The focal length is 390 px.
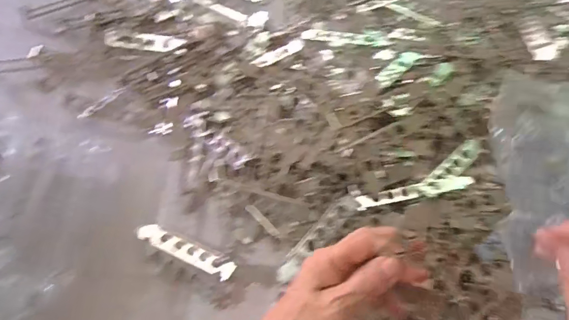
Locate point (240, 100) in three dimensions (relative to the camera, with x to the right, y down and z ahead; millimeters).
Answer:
(-54, -71, 468)

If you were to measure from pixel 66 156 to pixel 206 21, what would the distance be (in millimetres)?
245

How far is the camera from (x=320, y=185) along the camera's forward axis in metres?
0.419

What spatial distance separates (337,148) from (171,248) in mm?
209

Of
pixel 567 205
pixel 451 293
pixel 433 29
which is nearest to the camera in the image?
pixel 567 205

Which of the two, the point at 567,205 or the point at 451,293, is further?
the point at 451,293

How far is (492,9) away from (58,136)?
23.19 inches

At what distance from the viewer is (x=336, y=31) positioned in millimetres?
533

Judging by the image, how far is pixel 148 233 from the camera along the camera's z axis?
41.5 cm

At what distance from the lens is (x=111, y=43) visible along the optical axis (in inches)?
20.81

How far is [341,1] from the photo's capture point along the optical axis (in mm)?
555

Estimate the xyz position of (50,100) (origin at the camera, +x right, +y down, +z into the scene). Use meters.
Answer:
(-0.297, -0.076, 0.493)

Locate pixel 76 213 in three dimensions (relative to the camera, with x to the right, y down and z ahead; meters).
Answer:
(-0.225, 0.058, 0.420)

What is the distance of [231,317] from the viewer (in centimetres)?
39.7

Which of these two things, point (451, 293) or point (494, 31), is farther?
point (494, 31)

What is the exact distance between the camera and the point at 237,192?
421 mm

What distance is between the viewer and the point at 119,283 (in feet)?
1.311

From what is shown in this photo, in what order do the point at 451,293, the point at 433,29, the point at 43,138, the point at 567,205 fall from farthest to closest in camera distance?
1. the point at 433,29
2. the point at 43,138
3. the point at 451,293
4. the point at 567,205

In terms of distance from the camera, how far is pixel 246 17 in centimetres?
54.7

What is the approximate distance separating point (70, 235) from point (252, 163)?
0.205 m

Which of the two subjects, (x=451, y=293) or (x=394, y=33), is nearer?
(x=451, y=293)

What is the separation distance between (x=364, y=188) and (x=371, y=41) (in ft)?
0.726

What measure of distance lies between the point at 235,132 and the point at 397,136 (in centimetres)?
18.3
